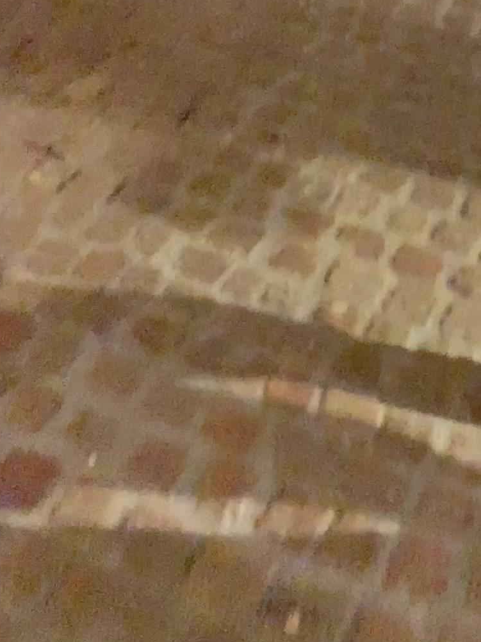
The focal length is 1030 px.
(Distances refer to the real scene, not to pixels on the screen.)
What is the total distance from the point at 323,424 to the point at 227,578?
30cm

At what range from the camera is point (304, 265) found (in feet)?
6.33

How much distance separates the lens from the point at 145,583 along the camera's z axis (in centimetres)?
145

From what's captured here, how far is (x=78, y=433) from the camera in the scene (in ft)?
5.35

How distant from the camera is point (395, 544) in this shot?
4.88ft

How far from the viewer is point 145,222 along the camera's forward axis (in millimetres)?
2019

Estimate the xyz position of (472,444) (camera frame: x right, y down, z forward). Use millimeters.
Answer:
(362, 191, 1617)

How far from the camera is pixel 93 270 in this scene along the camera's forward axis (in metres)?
1.91

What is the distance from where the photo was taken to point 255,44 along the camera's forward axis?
98.9 inches

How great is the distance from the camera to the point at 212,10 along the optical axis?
8.66 feet

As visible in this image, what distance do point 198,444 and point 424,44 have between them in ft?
4.45

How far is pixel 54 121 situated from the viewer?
7.45ft

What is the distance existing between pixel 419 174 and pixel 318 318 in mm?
495

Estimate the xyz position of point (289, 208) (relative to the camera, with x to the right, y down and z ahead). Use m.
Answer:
(0.10, -0.23, 2.06)

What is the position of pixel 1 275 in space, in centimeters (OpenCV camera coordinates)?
(-43, -8, 190)
